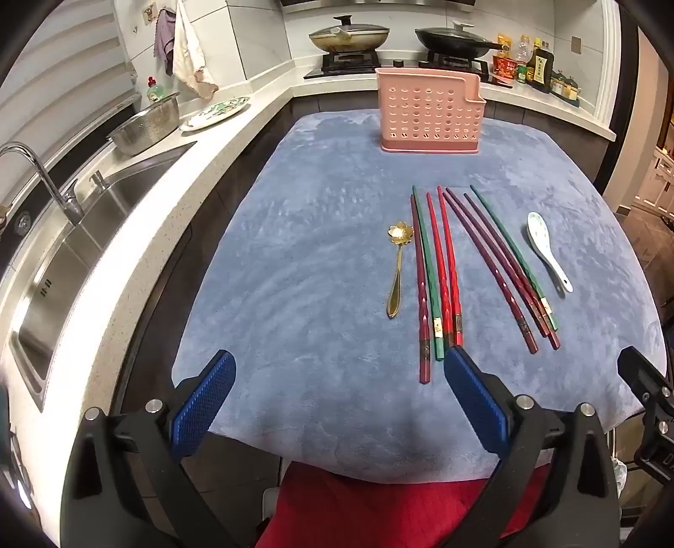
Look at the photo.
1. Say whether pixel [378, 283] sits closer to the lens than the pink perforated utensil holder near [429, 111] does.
yes
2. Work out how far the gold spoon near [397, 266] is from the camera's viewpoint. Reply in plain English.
About 26.9 centimeters.
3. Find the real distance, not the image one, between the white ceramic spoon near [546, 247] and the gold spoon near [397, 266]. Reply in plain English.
Looks like 20.0 centimeters.
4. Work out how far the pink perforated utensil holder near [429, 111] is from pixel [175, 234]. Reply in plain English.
Just about 42.0 centimeters.
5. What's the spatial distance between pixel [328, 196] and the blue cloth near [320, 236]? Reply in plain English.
roughly 7.8 centimeters
